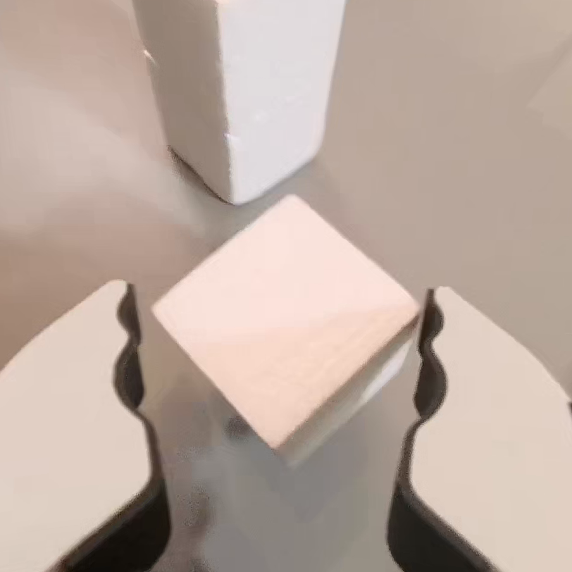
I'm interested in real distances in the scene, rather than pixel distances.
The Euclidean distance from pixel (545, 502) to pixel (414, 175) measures one hundred eighty-one millimetres.
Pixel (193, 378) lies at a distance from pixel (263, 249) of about seventy-eight millimetres.
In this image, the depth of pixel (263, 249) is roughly one hundred thirty-one millimetres.
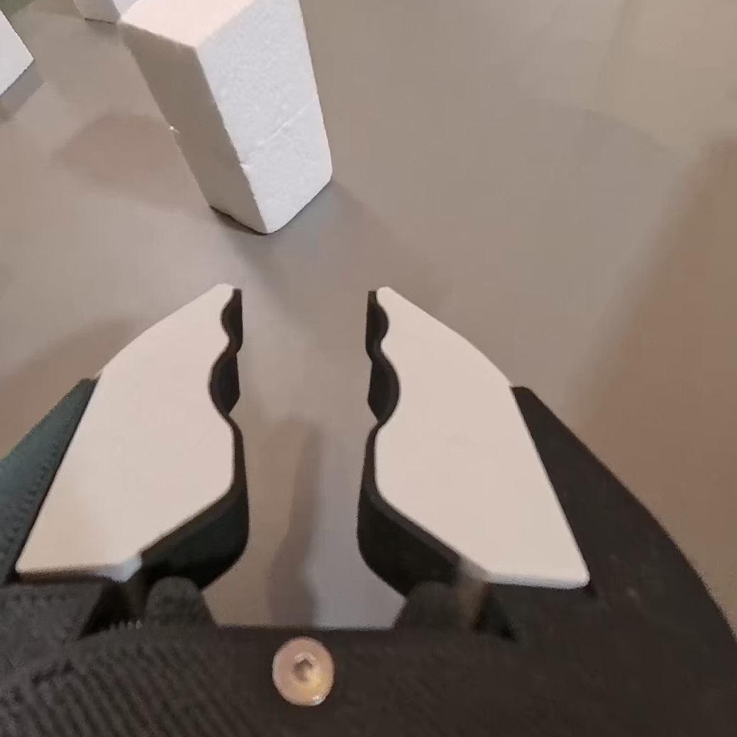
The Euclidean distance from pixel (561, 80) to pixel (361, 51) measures one hundred eighteen millimetres.
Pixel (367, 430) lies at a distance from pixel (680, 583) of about one hundred twenty-seven millimetres.
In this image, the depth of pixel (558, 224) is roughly two hundred twenty-four millimetres.
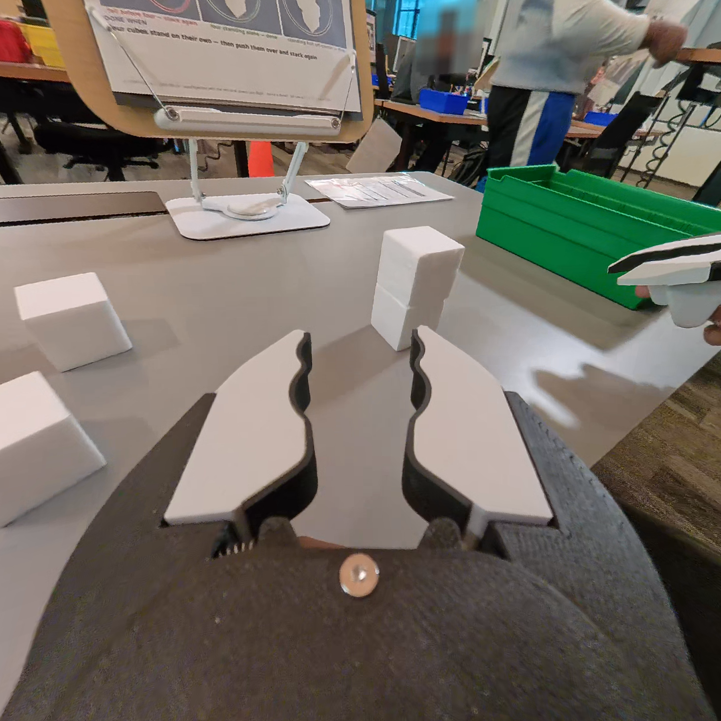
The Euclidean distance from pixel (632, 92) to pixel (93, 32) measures seven thousand thirty-two millimetres.
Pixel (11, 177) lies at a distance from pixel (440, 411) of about two thousand two hundred twenty-six millimetres.
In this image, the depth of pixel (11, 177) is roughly one thousand four hundred thirty-eight millimetres.
